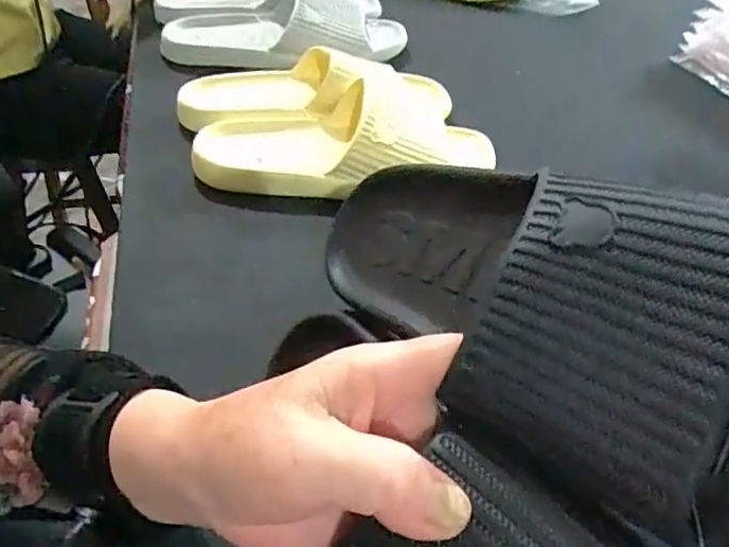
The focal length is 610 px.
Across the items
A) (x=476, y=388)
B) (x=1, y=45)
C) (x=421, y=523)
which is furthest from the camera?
(x=1, y=45)

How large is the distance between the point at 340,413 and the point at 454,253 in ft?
0.387

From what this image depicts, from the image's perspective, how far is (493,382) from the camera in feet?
0.639

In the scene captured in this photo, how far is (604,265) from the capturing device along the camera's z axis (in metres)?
0.196

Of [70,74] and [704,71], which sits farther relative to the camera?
[70,74]

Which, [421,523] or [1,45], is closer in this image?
[421,523]

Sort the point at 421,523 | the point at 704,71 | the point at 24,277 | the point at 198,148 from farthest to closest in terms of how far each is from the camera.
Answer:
the point at 24,277, the point at 704,71, the point at 198,148, the point at 421,523

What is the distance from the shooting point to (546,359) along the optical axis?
7.46 inches

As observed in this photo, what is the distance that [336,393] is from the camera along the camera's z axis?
7.74 inches

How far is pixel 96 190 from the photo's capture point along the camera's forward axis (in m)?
1.133

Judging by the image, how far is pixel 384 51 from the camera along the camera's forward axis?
67.9 cm

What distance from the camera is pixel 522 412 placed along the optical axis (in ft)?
0.624

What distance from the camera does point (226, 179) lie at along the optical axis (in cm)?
51.5

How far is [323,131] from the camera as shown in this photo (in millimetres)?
558

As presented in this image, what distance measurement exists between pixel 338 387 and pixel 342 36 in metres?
0.563

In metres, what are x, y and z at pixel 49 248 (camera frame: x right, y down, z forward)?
(-0.474, -0.037, 0.913)

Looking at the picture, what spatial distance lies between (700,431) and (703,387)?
13mm

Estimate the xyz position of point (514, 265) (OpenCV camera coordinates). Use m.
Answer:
(0.050, -0.003, 0.202)

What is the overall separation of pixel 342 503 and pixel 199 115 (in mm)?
477

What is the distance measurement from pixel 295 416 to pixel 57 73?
39.68 inches

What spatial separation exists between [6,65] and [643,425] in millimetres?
1108

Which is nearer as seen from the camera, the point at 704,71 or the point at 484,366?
the point at 484,366

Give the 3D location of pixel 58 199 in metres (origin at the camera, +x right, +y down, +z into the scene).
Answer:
(-0.602, -0.145, 1.195)
